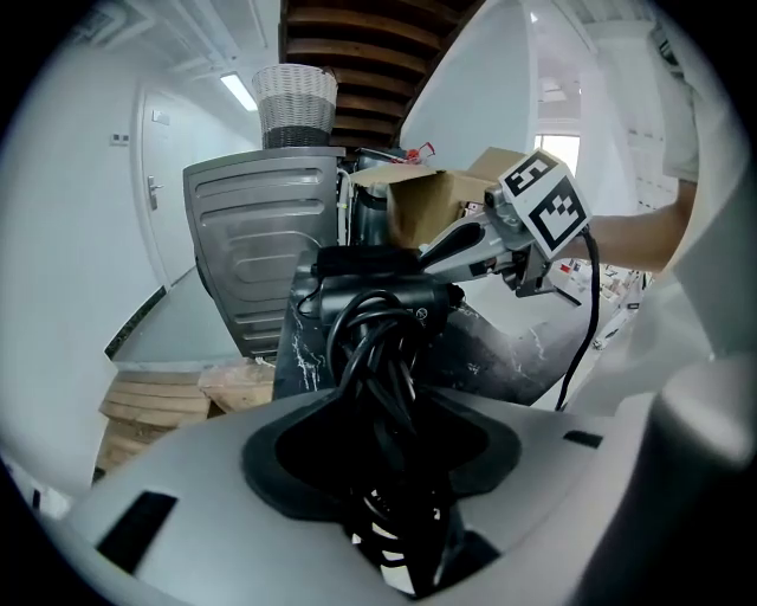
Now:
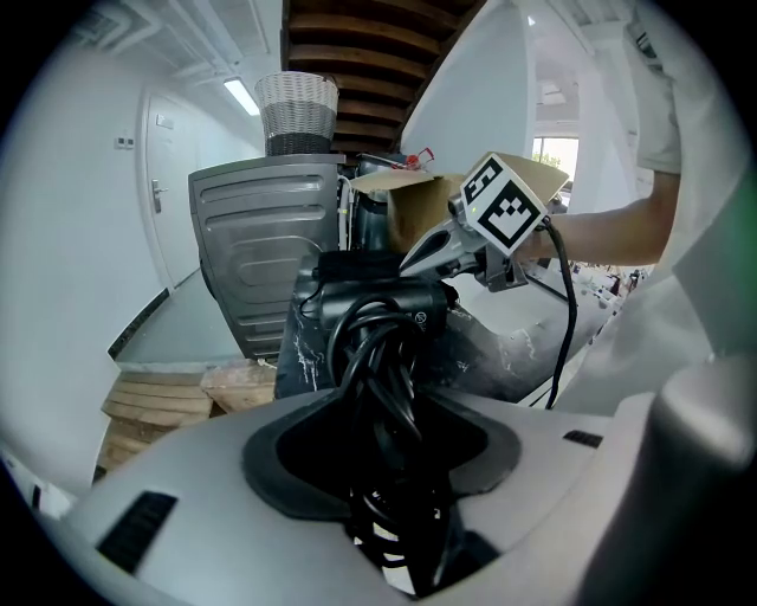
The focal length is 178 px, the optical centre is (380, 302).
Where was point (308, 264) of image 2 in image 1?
[306, 260]
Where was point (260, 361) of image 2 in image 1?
[258, 360]
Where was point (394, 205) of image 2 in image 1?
[394, 200]
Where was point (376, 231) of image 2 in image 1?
[375, 227]
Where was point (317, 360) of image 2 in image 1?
[318, 364]
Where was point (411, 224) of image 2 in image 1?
[411, 219]
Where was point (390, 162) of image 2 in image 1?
[390, 157]
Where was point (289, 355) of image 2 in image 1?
[287, 358]
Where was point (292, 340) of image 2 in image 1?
[291, 341]
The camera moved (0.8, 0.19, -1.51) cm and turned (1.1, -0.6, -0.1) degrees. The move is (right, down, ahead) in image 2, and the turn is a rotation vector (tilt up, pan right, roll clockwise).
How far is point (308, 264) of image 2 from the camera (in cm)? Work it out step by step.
Match in image 1: (306, 260)
Lens distortion: small
Corrected for the turn = (306, 260) rotated by (-1.1, 0.6, 0.1) degrees = (309, 264)
Parallax in x = 309 - 308 = 1 px, too small to triangulate
Depth ~ 42.5 cm
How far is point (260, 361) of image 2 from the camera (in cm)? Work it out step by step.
Match in image 1: (258, 360)
Lens distortion: too large to triangulate
Depth ~ 80.0 cm
